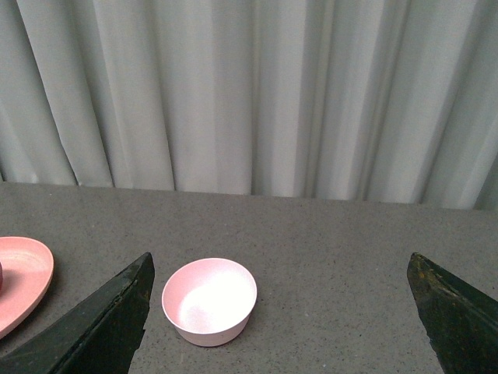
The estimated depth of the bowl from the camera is 45 centimeters.
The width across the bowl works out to 13 centimeters.
